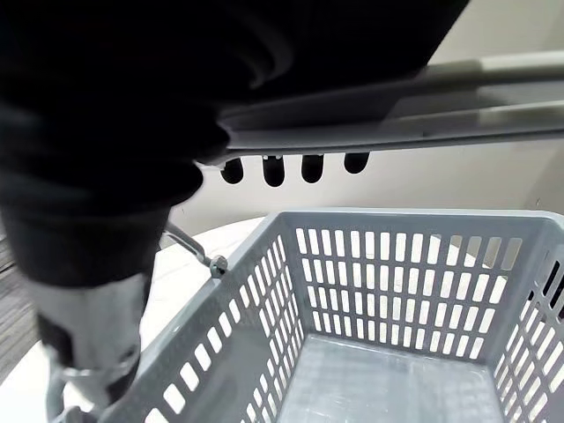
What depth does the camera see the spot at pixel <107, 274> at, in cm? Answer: 6.9
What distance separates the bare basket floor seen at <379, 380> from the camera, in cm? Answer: 28.6
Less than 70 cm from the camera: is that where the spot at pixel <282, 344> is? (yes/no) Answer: yes
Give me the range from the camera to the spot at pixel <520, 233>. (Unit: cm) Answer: 21.3
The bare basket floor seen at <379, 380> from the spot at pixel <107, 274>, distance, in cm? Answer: 31.0
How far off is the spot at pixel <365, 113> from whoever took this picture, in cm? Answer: 7.4
